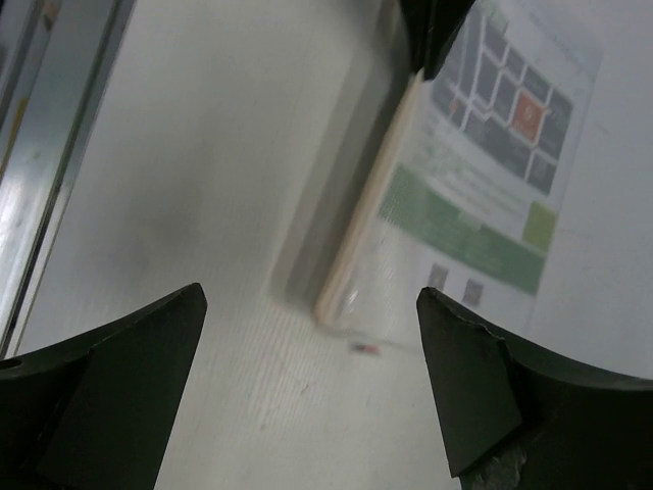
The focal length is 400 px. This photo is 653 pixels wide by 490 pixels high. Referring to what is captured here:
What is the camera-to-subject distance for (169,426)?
119 millimetres

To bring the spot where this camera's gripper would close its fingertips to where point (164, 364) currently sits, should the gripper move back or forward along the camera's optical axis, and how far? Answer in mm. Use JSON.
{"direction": "back", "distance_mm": 35}

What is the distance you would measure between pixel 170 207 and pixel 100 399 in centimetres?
14.3

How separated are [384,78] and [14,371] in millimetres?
258

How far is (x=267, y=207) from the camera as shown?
0.772 feet

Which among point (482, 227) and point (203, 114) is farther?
point (482, 227)

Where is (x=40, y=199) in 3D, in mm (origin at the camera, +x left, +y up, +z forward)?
(133, 24, 184)

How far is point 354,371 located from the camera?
0.27 meters

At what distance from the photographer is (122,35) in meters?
0.20

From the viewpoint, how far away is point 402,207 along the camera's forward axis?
0.28 metres

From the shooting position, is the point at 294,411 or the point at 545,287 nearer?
the point at 294,411

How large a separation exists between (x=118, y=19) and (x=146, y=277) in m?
0.13

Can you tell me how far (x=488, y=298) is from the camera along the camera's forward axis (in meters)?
0.33

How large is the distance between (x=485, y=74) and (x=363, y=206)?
153 mm

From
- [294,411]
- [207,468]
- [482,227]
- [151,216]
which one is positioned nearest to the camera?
[151,216]

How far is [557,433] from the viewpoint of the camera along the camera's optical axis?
6.2 cm

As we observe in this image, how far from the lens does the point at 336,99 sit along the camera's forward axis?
0.824 feet

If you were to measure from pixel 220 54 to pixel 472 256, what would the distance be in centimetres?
23.2

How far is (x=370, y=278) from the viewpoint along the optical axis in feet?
0.90

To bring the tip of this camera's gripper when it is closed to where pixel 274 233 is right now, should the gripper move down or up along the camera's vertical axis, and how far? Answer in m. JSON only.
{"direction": "up", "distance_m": 0.027}

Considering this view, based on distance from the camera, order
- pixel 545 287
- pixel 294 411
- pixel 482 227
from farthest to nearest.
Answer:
pixel 545 287, pixel 482 227, pixel 294 411

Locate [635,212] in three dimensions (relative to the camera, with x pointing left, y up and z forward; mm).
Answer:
(-343, 43, 439)

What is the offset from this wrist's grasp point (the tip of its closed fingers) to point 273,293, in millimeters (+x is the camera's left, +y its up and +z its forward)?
(25, -9, 92)

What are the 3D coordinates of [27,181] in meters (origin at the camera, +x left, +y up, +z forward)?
(0.138, 0.032, 0.181)

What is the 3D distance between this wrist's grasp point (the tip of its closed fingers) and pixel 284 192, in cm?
10.5

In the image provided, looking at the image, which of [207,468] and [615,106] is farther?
[615,106]
